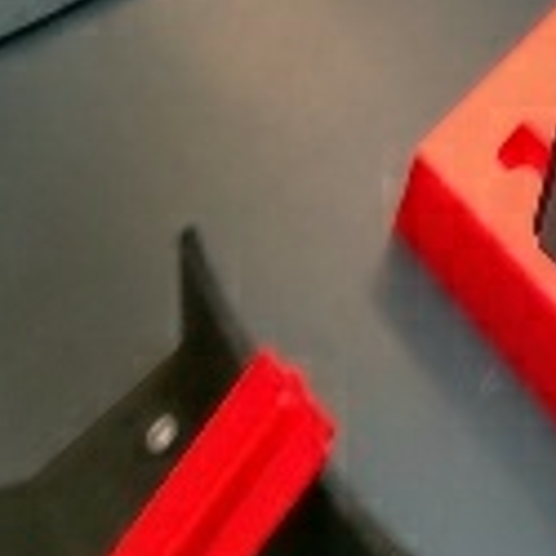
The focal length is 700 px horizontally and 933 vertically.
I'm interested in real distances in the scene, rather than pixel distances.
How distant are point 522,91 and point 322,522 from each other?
0.644ft

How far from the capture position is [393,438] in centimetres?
31.8

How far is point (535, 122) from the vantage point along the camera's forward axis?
0.34 m

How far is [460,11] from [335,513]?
287mm

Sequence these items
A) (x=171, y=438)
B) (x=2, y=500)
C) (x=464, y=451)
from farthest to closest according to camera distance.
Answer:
1. (x=464, y=451)
2. (x=171, y=438)
3. (x=2, y=500)

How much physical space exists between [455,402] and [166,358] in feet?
0.44

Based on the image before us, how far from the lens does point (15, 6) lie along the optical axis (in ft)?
1.24

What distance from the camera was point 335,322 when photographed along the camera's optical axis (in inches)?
13.33

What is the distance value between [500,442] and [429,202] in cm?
9.1

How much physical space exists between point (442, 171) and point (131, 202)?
0.501 ft

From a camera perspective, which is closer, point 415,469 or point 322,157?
point 415,469

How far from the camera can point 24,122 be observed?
0.36 metres

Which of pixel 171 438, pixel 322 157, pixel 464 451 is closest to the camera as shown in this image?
pixel 171 438

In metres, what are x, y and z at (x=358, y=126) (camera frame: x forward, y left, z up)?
(0.388, -0.045, 0.064)

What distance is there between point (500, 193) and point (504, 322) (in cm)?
4.7

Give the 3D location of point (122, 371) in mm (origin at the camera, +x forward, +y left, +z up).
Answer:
(319, 67, -30)

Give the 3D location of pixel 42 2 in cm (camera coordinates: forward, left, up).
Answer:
(38.3, 12.7, 11.2)

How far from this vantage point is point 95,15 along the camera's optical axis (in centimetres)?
39.8

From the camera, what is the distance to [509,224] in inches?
12.14

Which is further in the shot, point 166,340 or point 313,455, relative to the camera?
point 166,340

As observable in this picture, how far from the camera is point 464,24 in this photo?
1.411ft

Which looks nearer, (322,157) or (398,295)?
(398,295)

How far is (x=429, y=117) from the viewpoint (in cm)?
39.6
